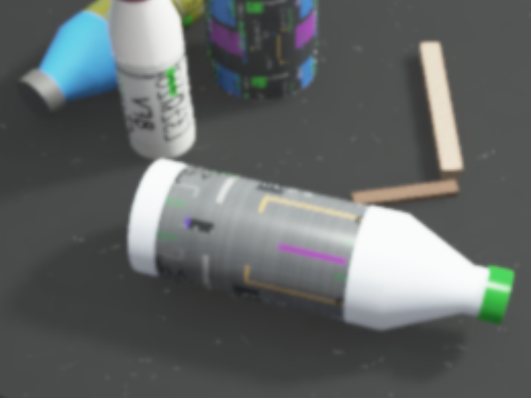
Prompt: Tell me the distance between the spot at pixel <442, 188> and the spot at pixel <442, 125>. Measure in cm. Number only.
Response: 5.0

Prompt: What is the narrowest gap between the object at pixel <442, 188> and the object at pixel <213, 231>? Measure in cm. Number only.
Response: 3.6

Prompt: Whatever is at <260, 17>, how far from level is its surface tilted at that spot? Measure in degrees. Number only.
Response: 90

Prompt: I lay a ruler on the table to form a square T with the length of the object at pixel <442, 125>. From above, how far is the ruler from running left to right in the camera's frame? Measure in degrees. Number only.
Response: 1

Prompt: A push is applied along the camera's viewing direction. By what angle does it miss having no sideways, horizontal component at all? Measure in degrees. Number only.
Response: 40

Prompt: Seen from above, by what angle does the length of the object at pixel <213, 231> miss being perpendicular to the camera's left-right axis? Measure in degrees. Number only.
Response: 70

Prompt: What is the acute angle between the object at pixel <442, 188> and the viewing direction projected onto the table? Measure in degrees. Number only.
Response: 85

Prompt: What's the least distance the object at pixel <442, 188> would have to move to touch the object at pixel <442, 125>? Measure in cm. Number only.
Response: 0.5

